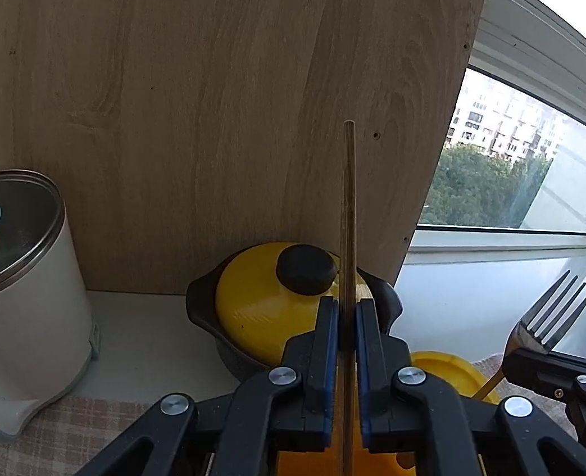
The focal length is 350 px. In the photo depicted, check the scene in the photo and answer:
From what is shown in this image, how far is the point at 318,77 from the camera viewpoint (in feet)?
0.97

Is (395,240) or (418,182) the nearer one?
(418,182)

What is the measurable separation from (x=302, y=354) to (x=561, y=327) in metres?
0.14

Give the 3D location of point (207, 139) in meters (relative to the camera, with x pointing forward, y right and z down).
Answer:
(0.306, -0.081, -0.090)

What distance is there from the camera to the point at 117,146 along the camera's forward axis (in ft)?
0.95

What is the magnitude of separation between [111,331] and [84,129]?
0.20 metres

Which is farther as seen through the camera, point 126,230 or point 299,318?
point 126,230

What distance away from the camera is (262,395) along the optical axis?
0.247 ft

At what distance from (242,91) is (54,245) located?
20.4cm

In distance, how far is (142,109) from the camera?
0.28 m

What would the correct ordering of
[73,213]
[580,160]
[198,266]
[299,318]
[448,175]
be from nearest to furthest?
[299,318] → [73,213] → [198,266] → [448,175] → [580,160]

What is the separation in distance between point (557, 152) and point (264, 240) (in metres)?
0.62

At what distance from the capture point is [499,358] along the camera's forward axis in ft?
1.22

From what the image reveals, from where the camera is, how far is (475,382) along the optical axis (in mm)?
184

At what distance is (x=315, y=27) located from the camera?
27.0 centimetres

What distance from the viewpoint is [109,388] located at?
271mm

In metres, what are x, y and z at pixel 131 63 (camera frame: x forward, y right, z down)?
(0.253, -0.147, -0.148)

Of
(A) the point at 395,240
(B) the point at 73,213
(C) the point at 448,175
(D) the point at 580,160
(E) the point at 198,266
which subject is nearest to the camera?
(B) the point at 73,213

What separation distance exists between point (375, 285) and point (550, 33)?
0.42m

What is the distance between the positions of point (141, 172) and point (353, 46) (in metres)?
0.23

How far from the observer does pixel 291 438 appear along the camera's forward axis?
0.07m

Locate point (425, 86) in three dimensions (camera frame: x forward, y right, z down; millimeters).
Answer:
(318, 134, -158)

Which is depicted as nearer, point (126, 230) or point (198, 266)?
point (126, 230)
